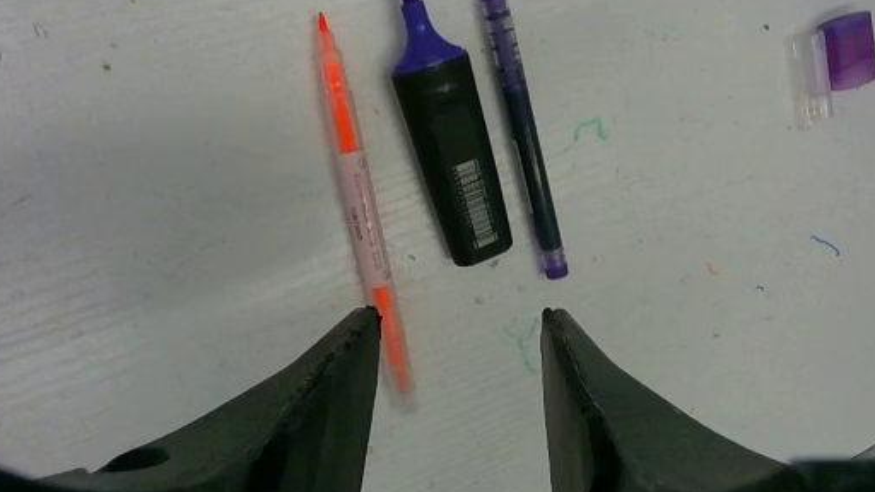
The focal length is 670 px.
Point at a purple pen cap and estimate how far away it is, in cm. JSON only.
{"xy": [850, 36], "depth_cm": 29.7}
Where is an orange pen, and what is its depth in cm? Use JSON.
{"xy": [356, 187], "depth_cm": 22.5}
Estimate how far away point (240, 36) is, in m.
0.209
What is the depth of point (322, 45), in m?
0.215
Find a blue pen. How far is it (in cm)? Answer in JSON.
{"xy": [493, 2], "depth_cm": 23.3}
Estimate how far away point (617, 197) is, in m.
0.278
